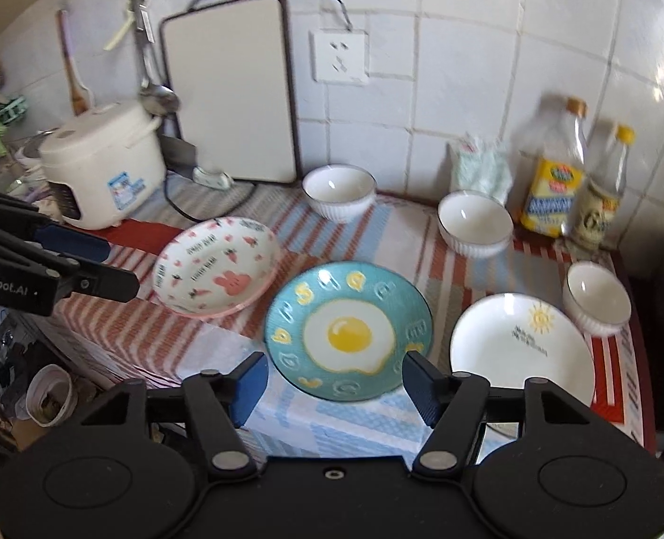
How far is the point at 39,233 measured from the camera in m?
0.171

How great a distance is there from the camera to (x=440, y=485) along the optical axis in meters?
0.050

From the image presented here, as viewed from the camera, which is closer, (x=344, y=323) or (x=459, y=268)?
(x=344, y=323)

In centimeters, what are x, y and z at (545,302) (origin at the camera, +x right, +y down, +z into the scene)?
(31.4, 4.6, 45.0)

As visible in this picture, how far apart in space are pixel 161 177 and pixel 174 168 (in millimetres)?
49

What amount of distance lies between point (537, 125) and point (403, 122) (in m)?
0.222

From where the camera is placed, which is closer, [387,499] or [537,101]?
[387,499]

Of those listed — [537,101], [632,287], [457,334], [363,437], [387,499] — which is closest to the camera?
[387,499]

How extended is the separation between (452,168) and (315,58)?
0.296 m

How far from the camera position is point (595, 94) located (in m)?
0.372

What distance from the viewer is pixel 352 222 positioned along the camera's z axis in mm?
580

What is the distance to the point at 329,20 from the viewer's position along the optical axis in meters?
0.448

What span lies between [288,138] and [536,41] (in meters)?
0.442

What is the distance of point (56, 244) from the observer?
0.183 meters

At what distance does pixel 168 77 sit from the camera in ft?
1.871

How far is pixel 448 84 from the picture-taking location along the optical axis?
0.468 meters

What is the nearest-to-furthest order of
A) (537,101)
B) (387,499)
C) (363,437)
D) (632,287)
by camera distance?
(387,499) < (363,437) < (537,101) < (632,287)

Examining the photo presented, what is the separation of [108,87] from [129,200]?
1.092 ft

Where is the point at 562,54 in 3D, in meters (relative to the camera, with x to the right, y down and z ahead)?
(0.331, -0.315, 0.358)

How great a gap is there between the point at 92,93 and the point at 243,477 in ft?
3.198

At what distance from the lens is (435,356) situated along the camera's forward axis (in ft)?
1.321

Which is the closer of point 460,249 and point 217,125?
point 460,249

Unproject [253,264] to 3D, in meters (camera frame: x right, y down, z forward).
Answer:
(-0.117, -0.008, 0.516)
